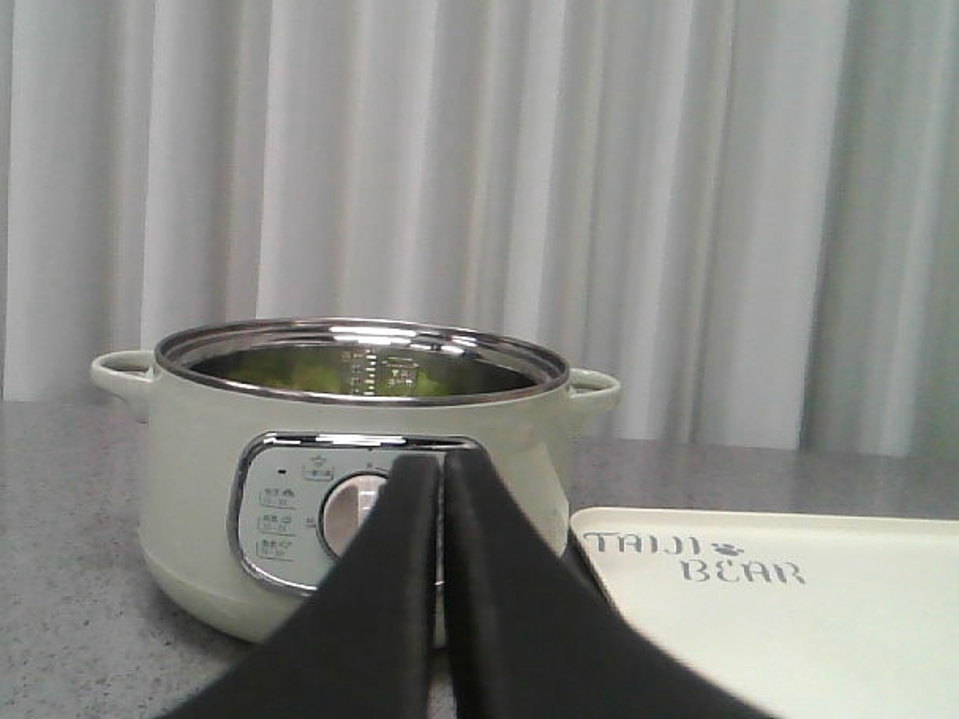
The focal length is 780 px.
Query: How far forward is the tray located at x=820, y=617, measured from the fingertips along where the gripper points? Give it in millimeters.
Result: Around 248 millimeters forward.
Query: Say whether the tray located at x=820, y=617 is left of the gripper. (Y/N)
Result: N
